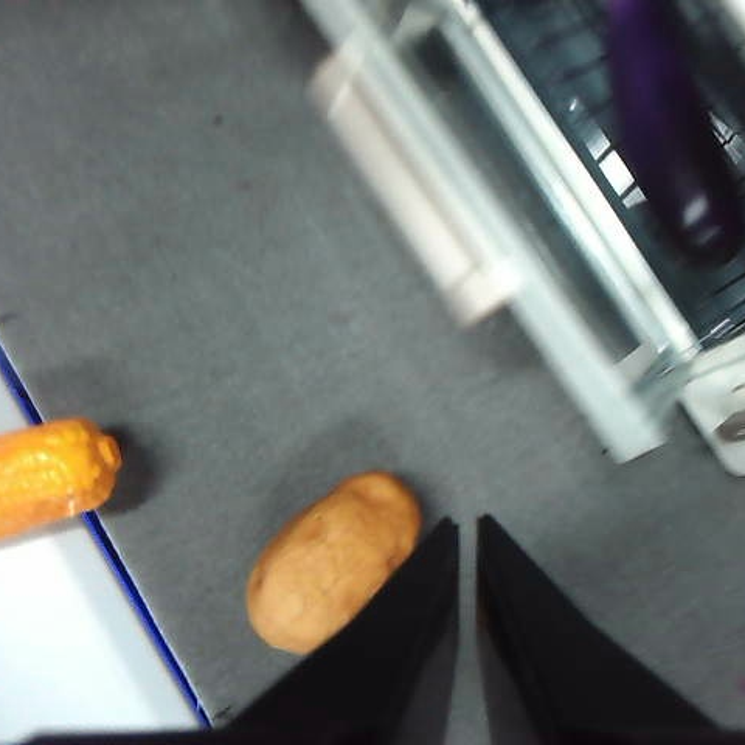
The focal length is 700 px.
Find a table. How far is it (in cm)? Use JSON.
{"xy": [190, 233], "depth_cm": 38.6}
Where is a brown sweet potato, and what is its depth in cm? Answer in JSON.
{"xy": [336, 561], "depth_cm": 31.3}
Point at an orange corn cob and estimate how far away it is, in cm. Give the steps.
Pixel: (33, 480)
Edges: (20, 428), (44, 529)
Size in the image = √((44 − 20)² + (529 − 428)²) = 104 px
Actual size ≈ 4.3 cm
Distance from the camera = focal length × actual size / size in the image = 700 × 4.3 / 104 = 28.9 cm
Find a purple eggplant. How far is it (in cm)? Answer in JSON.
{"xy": [661, 126], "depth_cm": 36.6}
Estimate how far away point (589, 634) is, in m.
0.082
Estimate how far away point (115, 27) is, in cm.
40.5
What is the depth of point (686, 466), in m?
0.444
